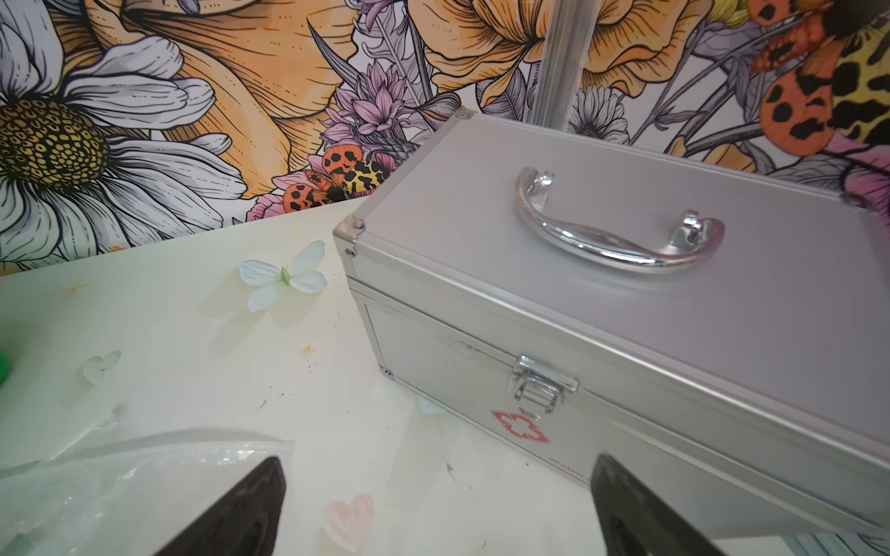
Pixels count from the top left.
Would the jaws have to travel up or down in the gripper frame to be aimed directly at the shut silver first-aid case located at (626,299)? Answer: up
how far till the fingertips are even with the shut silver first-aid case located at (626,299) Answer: about 5.6 cm
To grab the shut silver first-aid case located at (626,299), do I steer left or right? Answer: right
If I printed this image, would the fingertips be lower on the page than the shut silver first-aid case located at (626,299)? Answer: yes
